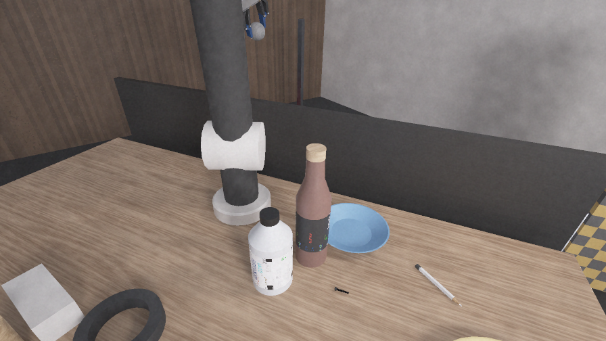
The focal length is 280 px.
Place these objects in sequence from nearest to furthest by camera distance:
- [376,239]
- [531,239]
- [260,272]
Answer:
[260,272] → [376,239] → [531,239]

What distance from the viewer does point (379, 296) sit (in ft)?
1.538

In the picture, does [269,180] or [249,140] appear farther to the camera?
[269,180]

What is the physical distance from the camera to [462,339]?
397mm

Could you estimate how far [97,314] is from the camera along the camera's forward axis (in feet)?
1.339

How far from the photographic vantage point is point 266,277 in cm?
44.3

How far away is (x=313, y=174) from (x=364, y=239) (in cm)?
22.6

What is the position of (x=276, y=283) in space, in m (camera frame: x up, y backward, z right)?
(-0.181, -0.452, -0.043)

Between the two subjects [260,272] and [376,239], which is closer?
[260,272]

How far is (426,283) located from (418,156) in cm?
28.0

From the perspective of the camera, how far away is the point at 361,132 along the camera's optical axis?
2.208 ft

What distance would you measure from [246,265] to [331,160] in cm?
35.1

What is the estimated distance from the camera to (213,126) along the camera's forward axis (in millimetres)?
532

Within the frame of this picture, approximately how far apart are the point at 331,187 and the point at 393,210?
7.34 inches

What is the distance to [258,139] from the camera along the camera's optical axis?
528 millimetres

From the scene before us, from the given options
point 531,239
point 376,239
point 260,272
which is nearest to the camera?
point 260,272

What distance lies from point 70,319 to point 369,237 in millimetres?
512

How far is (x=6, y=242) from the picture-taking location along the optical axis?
55.3 cm

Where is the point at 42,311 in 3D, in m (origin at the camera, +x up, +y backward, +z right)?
(-0.195, -0.389, -0.361)

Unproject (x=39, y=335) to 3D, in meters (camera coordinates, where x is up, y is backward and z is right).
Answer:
(-0.223, -0.379, -0.355)

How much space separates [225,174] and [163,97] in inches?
18.62

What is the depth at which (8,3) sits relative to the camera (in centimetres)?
180.4
